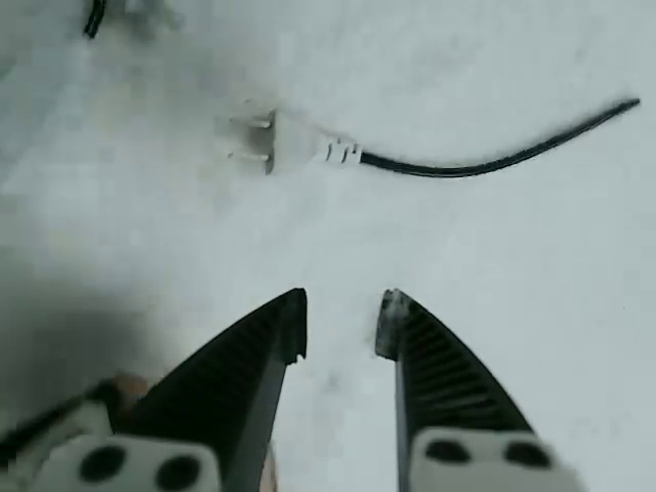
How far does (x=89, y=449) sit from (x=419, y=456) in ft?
0.17

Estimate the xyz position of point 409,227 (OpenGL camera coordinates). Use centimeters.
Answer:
(3.9, 0.5, -20.6)

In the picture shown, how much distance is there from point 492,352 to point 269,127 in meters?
0.15

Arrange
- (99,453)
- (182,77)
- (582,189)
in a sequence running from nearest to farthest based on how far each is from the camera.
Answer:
1. (99,453)
2. (182,77)
3. (582,189)

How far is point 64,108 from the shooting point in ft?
0.58

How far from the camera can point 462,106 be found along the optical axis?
19.7 cm

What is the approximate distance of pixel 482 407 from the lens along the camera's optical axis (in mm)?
88

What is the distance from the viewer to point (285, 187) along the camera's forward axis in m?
0.20

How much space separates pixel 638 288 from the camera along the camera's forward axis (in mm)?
229

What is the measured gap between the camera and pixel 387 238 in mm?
206

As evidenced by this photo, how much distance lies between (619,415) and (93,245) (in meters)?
0.27

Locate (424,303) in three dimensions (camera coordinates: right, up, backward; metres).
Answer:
(0.048, -0.030, -0.216)

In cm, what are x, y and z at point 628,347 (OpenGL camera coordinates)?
(15.5, -5.5, -23.7)

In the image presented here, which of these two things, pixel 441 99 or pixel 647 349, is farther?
pixel 647 349

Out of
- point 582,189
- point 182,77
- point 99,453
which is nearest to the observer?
point 99,453

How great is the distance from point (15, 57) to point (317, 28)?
0.367 ft

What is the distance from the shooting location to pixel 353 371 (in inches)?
8.62

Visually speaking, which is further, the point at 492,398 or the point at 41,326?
the point at 41,326

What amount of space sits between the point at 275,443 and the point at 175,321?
7.7 cm

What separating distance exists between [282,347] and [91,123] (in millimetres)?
122

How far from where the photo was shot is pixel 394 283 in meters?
0.21

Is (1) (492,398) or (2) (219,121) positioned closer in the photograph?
(1) (492,398)

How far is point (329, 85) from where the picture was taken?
7.38 inches
